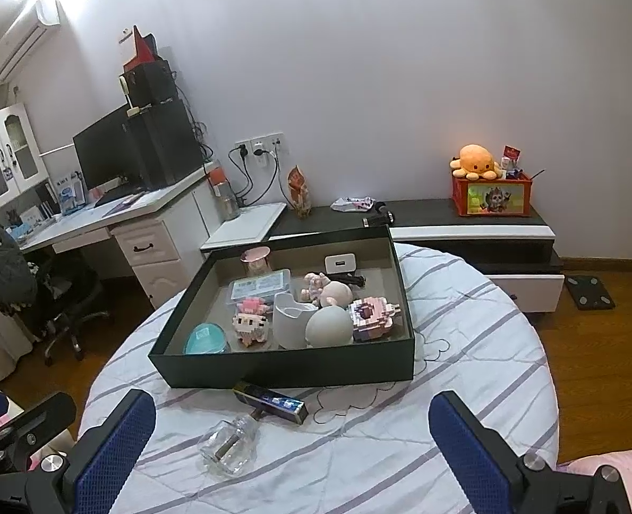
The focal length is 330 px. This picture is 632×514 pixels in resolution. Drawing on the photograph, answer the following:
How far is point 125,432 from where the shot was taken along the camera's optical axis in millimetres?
75

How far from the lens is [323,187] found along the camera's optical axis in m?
1.539

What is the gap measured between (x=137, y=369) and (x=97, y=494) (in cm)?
37.2

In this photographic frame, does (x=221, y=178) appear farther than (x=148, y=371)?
Yes

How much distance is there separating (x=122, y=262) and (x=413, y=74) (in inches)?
86.10

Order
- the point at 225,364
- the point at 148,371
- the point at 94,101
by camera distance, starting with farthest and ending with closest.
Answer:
the point at 94,101, the point at 148,371, the point at 225,364

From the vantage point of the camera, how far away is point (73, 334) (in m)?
1.596

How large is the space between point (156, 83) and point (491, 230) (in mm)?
1495

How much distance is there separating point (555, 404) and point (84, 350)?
2.205 meters

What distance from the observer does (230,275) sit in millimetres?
519

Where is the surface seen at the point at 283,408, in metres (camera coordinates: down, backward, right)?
(0.136, -0.274, -0.028)

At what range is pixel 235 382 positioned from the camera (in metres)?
0.318

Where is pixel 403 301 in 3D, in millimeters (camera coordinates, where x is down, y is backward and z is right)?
(44, -333, 92)

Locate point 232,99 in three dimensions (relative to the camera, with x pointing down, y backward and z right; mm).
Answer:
(-752, -1381, -369)

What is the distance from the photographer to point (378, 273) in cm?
45.9

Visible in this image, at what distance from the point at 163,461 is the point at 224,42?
1.571 metres

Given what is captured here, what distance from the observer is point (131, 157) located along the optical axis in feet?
4.738

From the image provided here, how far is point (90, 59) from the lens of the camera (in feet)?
4.357

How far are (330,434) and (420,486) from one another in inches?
3.73

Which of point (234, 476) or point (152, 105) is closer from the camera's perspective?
point (234, 476)

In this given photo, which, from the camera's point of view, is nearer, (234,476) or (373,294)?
(234,476)

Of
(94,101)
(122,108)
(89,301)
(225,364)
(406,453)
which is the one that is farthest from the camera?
(89,301)

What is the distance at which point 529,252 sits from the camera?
1086mm
